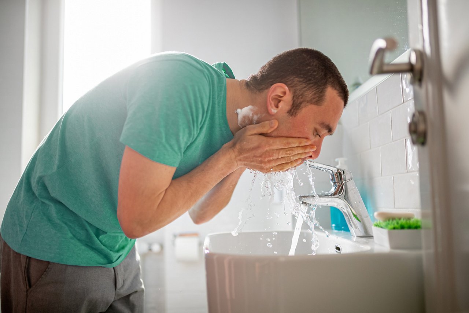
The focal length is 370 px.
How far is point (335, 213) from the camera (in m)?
1.180
